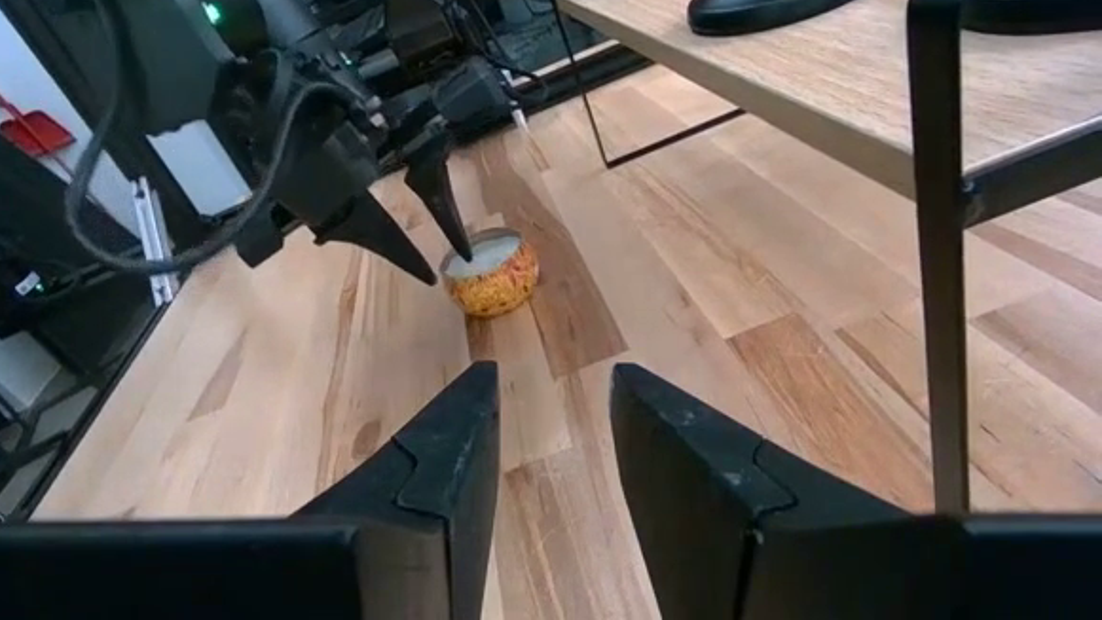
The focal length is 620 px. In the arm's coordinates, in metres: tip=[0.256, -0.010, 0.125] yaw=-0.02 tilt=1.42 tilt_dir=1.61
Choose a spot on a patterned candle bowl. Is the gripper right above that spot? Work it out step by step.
Patterned candle bowl: at (488, 285)
Where the gripper would land: below the picture
Error right in the picture: about -0.068 m
Error up in the picture: about 0.247 m
Picture right, in the arm's axes = (cos(yaw), sin(yaw)) = (cos(-0.02), sin(-0.02)) = (1.000, -0.020)
Picture up, in the arm's axes = (-sin(yaw), cos(yaw)) = (0.020, 1.000)
Move = error right * picture right + error up * picture up = -0.068 * (1.000, -0.020) + 0.247 * (0.020, 1.000) = (-0.063, 0.248) m
Target = tip + move = (0.256, -0.010) + (-0.063, 0.248) = (0.193, 0.238) m
Distance to move = sqrt((-0.063)^2 + 0.248^2) = 0.256 m
Lined up (within 0.02 m)? 0.256 >= 0.02, so no
